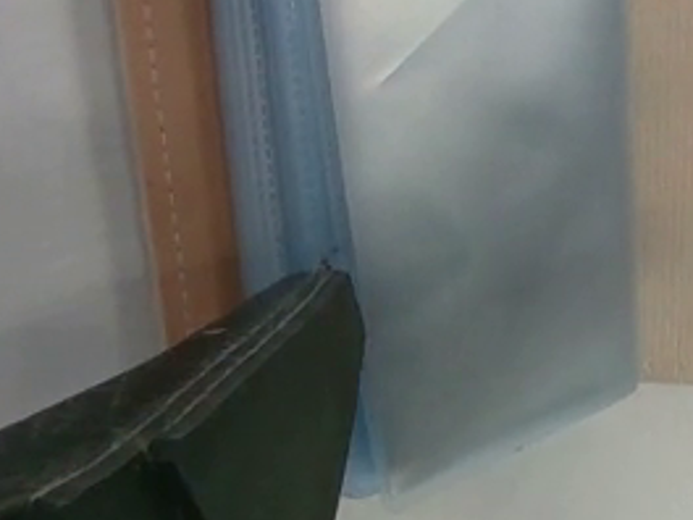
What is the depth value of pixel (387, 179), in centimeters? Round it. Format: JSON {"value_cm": 17}
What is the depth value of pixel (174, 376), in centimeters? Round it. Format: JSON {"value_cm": 11}
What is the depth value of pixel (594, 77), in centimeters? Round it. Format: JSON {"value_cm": 17}
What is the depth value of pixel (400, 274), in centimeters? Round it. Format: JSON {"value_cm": 17}
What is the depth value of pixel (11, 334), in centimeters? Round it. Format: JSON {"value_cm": 17}
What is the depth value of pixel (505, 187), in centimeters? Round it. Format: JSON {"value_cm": 17}
